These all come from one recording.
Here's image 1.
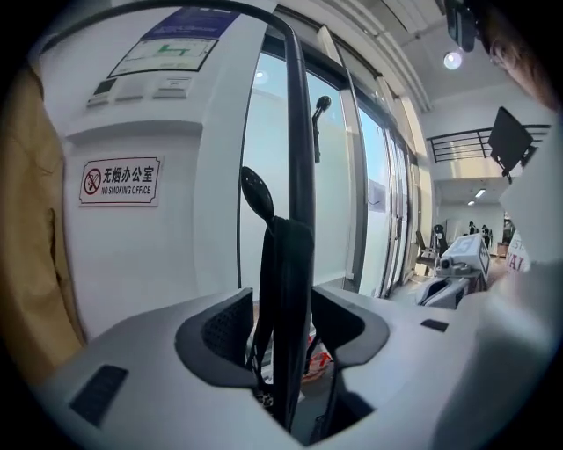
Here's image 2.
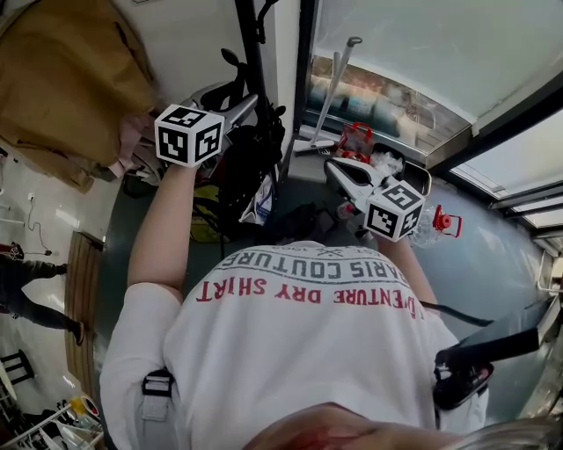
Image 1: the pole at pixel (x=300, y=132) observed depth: 10.6 centimeters
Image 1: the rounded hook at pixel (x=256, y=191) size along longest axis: 4.9 centimeters
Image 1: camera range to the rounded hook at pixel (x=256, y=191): 9.4 centimeters
